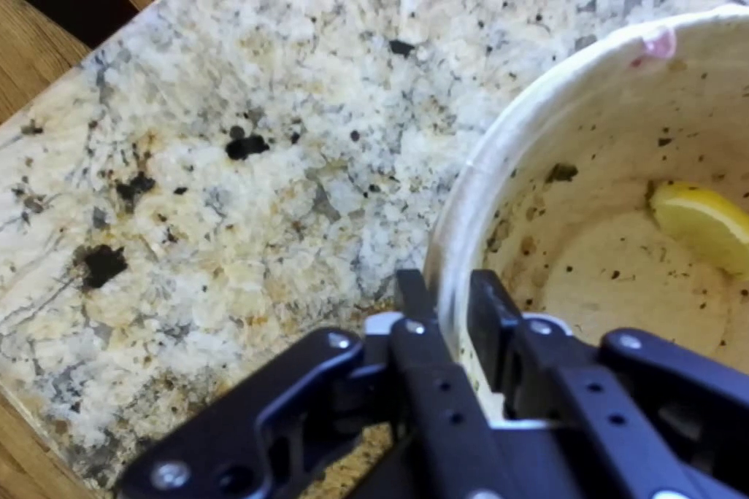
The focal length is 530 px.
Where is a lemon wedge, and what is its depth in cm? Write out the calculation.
Pixel: (715, 232)
Edges: (695, 256), (732, 202)
Apparent size = sqrt((732 - 695)^2 + (256 - 202)^2) = 65 px
Real size: about 2.5 cm
Distance = focal length * real size / apparent size = 530 * 2.5 / 65 = 20.4 cm
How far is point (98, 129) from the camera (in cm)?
22.2
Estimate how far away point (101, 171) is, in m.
0.223
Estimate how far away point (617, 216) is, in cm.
21.8
